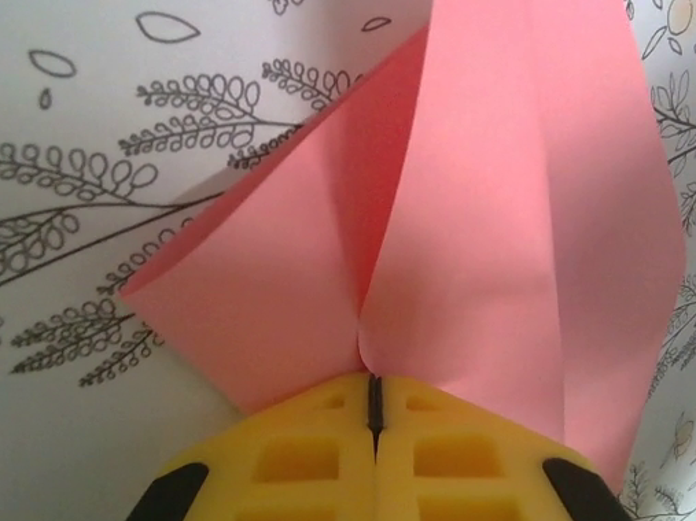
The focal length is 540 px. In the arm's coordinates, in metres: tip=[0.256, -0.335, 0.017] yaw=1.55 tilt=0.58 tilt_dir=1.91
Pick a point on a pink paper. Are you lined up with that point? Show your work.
Pink paper: at (497, 221)
Going straight down, the gripper lands at: (368, 396)
Gap right in the image ≈ 0.026 m
Gap up in the image ≈ 0.029 m
Image right, in the arm's axes = (cos(yaw), sin(yaw)) = (cos(1.55), sin(1.55)) = (0.021, 1.000)
Image up, in the arm's axes = (-sin(yaw), cos(yaw)) = (-1.000, 0.021)
Move = gap right × image right + gap up × image up = 0.026 × (0.021, 1.000) + 0.029 × (-1.000, 0.021) = (-0.028, 0.027) m
Goal = tip + move = (0.256, -0.335) + (-0.028, 0.027) = (0.228, -0.308) m
Distance to move = √((-0.028)² + 0.027²) = 0.039 m
Lined up (within 0.02 m)? 0.039 ≥ 0.02, so no
